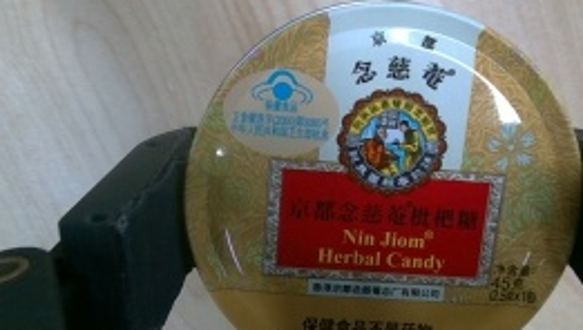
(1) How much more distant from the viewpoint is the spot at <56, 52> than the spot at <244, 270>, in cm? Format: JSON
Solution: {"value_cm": 9}
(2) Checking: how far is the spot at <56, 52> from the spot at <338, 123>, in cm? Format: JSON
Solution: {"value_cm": 13}
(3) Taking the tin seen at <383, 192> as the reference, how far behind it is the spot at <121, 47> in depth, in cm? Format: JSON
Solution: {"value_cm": 9}
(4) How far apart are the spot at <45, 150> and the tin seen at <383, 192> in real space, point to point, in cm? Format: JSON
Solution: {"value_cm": 14}
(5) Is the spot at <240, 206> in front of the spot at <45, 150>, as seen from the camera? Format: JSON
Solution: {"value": true}
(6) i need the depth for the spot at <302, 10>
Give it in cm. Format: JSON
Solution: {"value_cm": 16}
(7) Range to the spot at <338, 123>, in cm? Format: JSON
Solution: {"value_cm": 7}
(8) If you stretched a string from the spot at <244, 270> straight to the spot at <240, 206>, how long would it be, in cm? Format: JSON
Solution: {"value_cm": 1}
